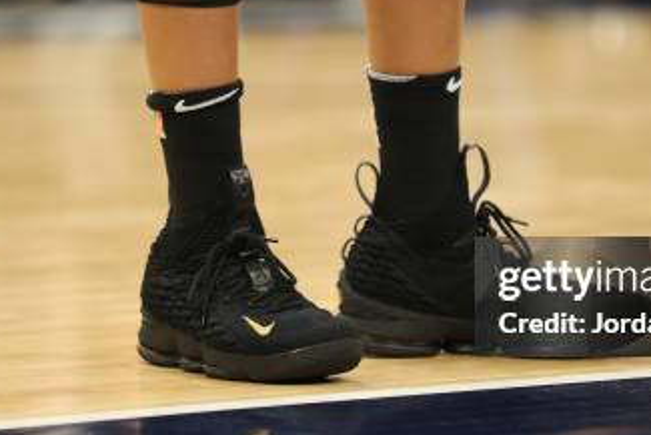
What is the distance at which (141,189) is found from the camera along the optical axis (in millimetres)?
5604

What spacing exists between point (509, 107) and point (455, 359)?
373 cm

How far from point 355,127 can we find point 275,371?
3473 millimetres

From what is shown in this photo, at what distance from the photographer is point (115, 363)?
11.5ft

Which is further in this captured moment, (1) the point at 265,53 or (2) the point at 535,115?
(1) the point at 265,53

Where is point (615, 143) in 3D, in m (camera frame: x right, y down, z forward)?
(0.39, -0.10, 6.27)

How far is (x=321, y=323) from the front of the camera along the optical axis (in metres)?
3.31

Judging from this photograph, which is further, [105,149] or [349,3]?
[349,3]

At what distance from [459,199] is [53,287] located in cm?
74

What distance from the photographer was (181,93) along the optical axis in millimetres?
3379

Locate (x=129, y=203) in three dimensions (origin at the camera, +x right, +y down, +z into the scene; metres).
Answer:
(-0.22, -0.02, 5.34)

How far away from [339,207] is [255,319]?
1.80 meters

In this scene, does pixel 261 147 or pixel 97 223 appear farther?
pixel 261 147

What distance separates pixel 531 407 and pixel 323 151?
3099 millimetres

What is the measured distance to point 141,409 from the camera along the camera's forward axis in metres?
3.14

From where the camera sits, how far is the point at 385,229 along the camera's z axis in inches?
141

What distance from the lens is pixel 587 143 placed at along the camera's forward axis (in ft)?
20.7

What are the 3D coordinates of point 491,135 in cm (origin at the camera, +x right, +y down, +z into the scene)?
(23, -11, 652)

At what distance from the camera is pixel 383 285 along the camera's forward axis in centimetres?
357

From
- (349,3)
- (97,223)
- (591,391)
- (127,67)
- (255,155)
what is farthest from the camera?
(349,3)

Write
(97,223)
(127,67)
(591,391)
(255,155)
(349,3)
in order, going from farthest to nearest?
1. (349,3)
2. (127,67)
3. (255,155)
4. (97,223)
5. (591,391)

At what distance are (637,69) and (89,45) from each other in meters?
1.77

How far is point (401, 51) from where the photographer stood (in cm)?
353
